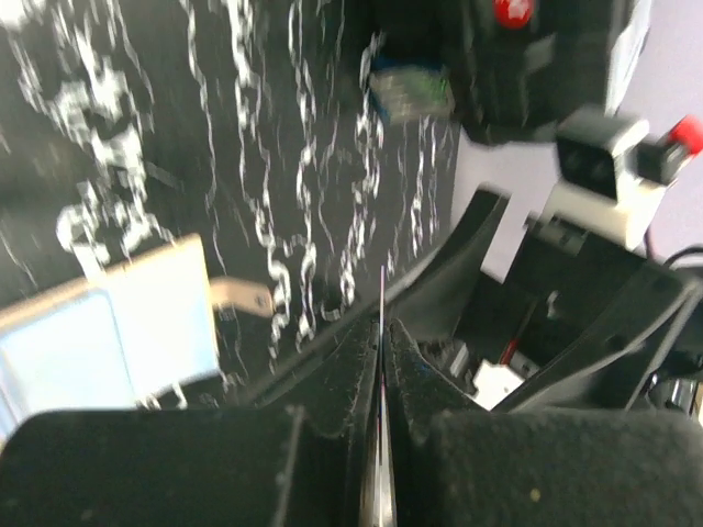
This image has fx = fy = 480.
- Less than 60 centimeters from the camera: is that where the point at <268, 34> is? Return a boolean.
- true
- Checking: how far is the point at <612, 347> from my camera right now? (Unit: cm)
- 20 centimeters
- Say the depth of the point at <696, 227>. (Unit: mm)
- 584 millimeters
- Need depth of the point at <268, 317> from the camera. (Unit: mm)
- 440 millimeters
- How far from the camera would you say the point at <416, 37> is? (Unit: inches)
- 16 inches
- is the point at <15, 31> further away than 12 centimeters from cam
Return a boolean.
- true
